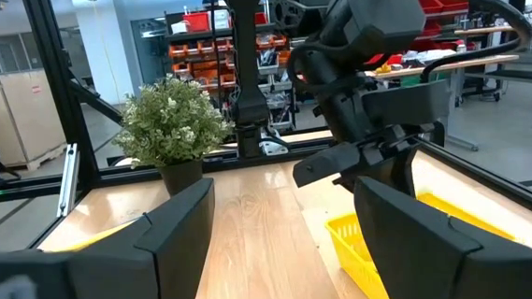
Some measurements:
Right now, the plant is 16.0 in from the gripper tips.
